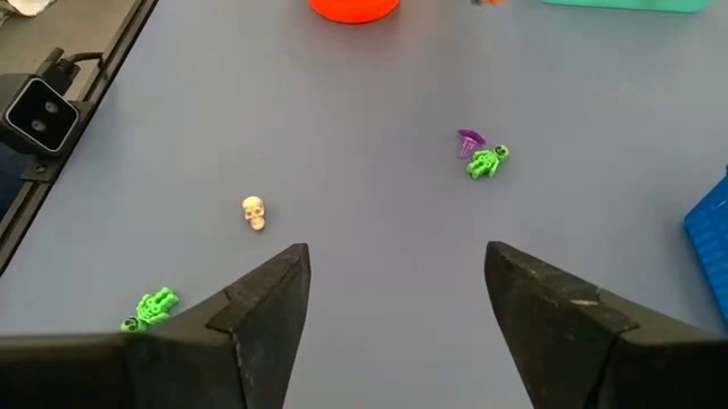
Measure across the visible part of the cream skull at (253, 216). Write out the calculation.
True size ≈ 2.5 cm
Edges: (252, 195), (255, 231)
Size in pixels = √((255 − 252)² + (231 − 195)²) = 36 px
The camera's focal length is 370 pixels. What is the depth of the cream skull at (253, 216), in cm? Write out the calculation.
Depth = focal length × true size / size in pixels = 370 × 2.5 / 36 = 25.7 cm
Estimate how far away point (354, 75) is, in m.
0.331
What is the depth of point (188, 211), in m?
0.271
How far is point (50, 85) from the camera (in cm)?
28.4
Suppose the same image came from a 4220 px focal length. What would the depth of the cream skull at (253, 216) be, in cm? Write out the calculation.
Depth = focal length × true size / size in pixels = 4220 × 2.5 / 36 = 293.1 cm
